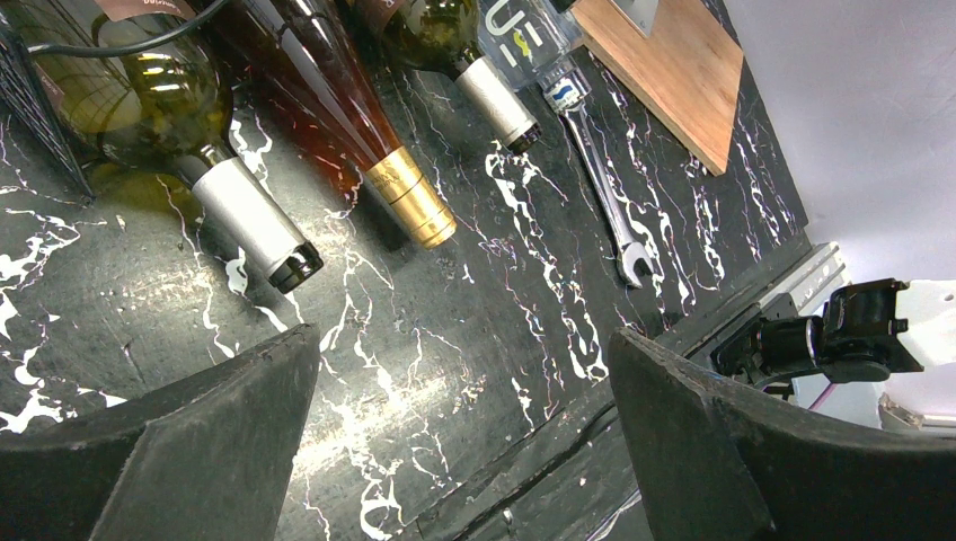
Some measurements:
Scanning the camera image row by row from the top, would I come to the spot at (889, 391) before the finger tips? No.
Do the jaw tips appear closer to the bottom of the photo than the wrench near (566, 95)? Yes.
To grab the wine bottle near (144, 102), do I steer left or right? Left.
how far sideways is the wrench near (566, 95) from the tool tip Right: 79 mm.
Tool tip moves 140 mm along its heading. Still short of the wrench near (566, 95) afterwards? Yes.
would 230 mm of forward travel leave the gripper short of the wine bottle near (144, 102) No.
